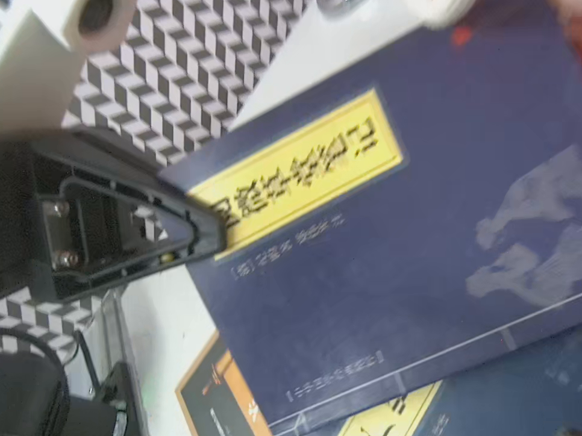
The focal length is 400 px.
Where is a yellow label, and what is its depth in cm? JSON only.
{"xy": [334, 155], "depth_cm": 17.7}
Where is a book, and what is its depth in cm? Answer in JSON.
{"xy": [438, 224], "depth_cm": 17.3}
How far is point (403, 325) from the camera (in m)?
0.177
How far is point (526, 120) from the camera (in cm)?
16.6
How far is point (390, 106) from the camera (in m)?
0.173
